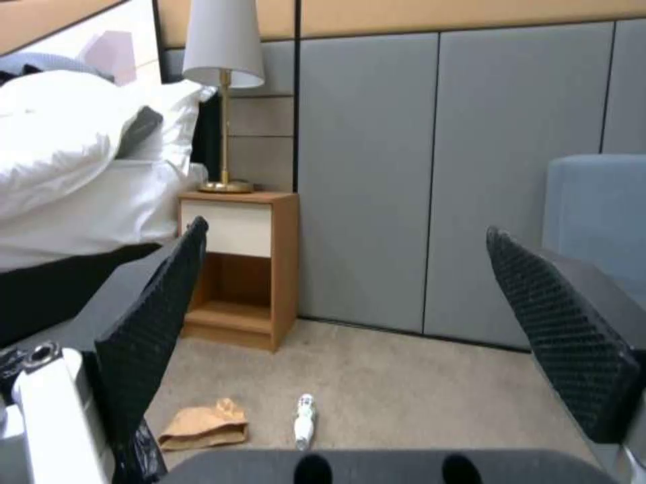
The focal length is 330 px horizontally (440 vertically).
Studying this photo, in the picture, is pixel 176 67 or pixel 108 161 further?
pixel 176 67

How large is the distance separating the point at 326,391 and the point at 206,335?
532mm

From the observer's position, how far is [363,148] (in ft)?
4.29

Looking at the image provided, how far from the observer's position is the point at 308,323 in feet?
4.68

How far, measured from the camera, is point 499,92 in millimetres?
1177

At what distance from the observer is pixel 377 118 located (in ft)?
4.21

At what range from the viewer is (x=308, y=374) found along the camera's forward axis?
3.515 feet

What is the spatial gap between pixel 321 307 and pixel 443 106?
0.78 metres

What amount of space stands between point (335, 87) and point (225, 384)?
912 mm

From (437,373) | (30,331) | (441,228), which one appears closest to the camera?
(30,331)

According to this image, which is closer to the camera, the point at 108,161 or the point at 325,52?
the point at 108,161

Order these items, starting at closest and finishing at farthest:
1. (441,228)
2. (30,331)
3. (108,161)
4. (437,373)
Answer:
(30,331)
(108,161)
(437,373)
(441,228)

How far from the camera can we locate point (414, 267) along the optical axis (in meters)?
1.33

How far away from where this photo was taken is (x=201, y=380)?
1020 millimetres

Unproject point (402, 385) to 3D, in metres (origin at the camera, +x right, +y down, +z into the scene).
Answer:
(0.248, 0.334, 1.038)

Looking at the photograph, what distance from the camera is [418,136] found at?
1.26 m

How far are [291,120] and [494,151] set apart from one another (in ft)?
2.57

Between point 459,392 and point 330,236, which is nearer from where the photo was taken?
point 459,392

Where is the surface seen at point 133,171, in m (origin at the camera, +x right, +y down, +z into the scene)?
(-0.597, -0.171, 1.025)

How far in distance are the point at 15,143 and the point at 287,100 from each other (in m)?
0.86

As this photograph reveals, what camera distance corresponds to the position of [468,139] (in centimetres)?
122.0

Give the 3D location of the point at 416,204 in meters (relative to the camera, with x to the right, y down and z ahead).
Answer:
(0.361, -0.119, 1.291)

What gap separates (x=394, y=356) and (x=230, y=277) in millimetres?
737
